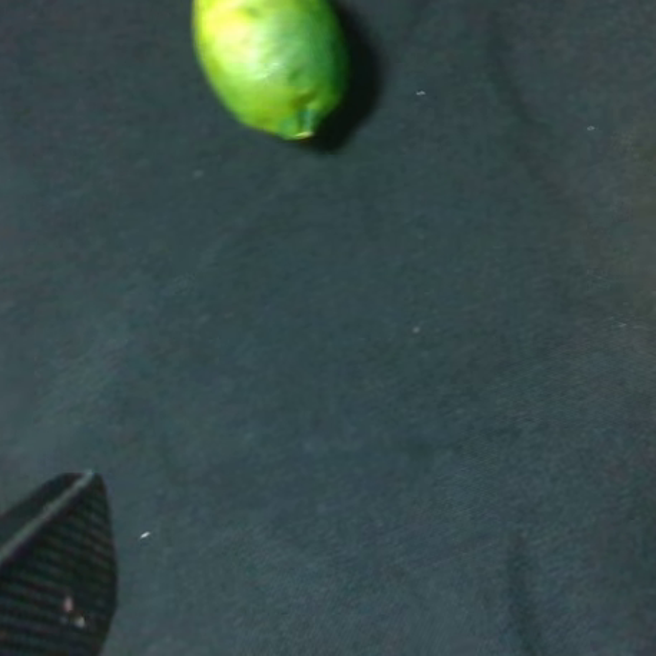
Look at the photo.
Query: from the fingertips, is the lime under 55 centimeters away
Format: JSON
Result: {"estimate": true}
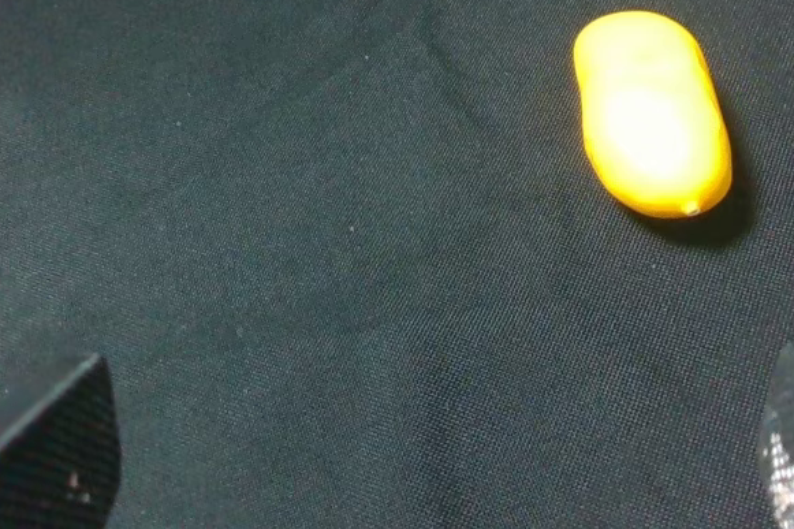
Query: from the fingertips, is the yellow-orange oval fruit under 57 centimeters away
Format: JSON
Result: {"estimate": true}
